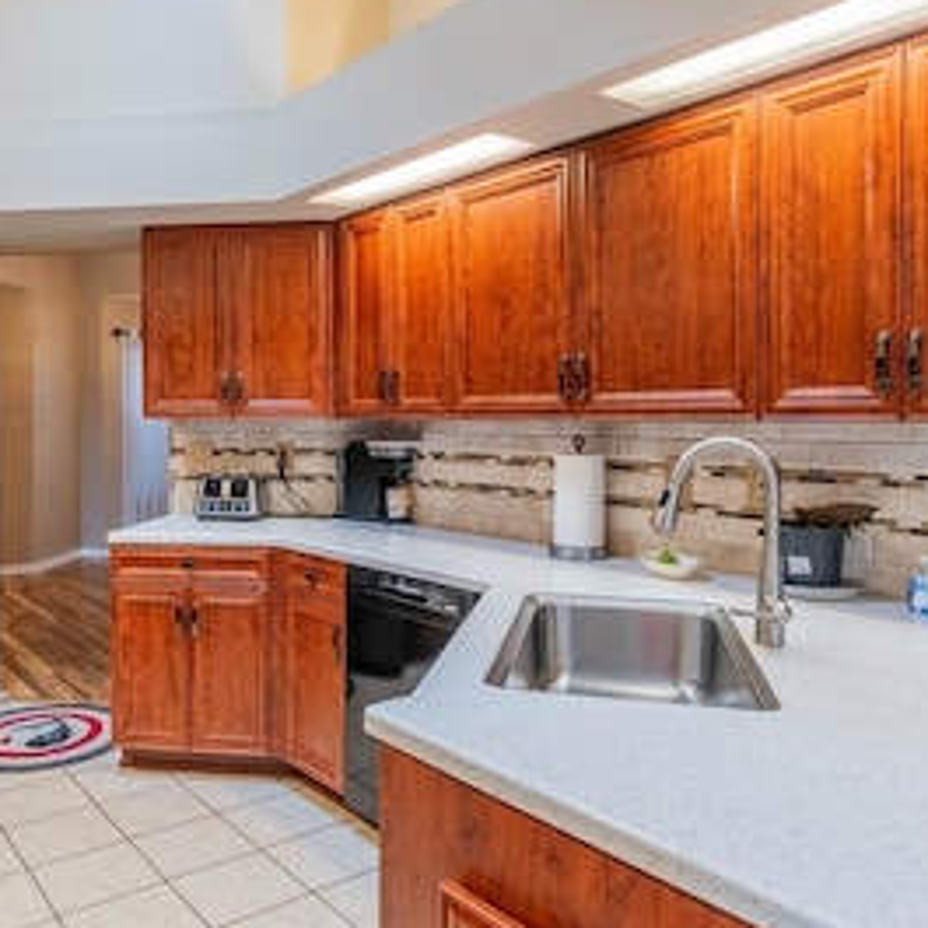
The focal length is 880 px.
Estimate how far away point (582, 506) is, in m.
2.656
